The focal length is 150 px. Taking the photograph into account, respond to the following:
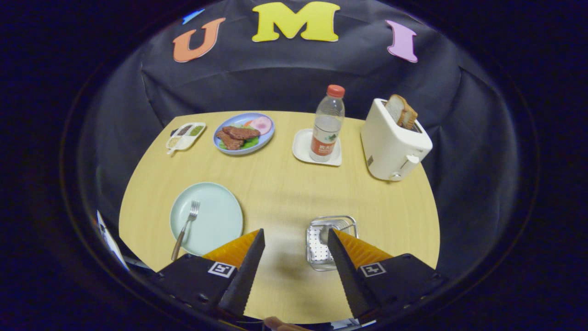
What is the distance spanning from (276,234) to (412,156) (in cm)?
35.1

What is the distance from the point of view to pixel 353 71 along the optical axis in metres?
0.446

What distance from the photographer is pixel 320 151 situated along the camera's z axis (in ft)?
1.186

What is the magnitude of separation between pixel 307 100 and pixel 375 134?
1.333 feet

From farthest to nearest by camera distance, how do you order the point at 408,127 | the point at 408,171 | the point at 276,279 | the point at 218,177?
the point at 218,177 → the point at 408,171 → the point at 408,127 → the point at 276,279

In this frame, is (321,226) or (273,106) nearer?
(321,226)

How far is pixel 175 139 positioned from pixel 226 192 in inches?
15.83

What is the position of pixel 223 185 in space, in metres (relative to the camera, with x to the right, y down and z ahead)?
(-0.195, 0.048, 0.347)

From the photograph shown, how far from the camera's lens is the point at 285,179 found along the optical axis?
0.370m

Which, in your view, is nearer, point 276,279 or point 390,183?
point 276,279

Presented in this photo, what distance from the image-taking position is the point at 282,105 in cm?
63.8

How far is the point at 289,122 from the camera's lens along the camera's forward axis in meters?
0.516

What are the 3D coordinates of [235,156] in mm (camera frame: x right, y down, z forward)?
(-185, -43, 411)

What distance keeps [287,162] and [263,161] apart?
2.62 inches

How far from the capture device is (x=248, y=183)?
35.8 centimetres

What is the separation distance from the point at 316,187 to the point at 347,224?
0.415 feet

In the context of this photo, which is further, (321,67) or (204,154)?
(321,67)

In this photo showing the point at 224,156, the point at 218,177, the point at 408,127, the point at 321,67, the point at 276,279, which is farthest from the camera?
the point at 321,67

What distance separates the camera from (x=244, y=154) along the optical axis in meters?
0.416

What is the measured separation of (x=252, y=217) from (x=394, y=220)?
34.5cm

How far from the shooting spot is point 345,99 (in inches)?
22.86

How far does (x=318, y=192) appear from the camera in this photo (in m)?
0.350

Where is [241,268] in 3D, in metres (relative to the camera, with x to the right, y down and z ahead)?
(-0.037, 0.074, 0.069)
